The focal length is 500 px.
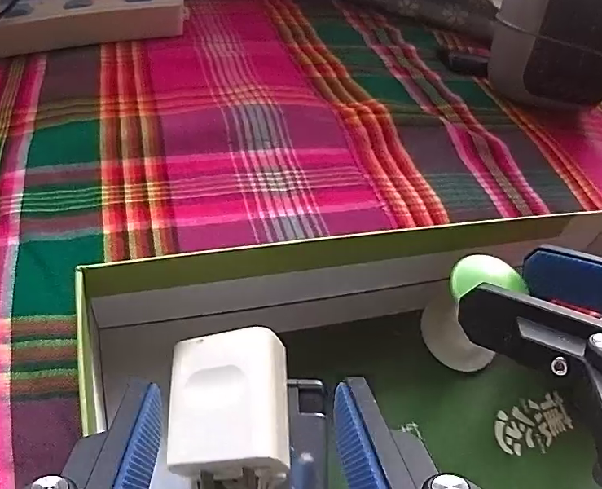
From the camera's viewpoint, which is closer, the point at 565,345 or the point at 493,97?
the point at 565,345

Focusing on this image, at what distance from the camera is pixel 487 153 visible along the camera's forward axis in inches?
11.45

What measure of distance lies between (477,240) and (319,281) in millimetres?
68

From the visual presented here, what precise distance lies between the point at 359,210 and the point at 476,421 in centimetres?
10.9

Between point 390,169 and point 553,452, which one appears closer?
point 553,452

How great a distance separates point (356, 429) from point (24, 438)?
109mm

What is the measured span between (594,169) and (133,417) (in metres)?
0.344

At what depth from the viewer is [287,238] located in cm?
21.3

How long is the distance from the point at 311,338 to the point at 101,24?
24.9 cm

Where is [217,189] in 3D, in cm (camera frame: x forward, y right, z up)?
(22.4, -3.7, 2.5)

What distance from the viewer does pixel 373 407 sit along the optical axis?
0.345 ft

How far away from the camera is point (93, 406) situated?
0.406 ft

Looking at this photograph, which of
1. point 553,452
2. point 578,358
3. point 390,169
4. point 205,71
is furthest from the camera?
point 205,71

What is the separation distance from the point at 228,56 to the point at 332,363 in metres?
0.220

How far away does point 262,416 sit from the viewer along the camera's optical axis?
0.423 ft

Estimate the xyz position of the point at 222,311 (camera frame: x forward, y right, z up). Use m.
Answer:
(0.176, -0.028, -0.024)

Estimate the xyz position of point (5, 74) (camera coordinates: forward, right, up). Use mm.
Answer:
(264, -183, 110)

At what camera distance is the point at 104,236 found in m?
0.194

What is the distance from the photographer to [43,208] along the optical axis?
19.7cm

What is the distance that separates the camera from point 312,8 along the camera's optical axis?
391mm

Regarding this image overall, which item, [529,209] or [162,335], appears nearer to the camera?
[162,335]

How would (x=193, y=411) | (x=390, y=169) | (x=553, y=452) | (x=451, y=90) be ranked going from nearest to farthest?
(x=193, y=411) → (x=553, y=452) → (x=390, y=169) → (x=451, y=90)

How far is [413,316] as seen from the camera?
0.196 m
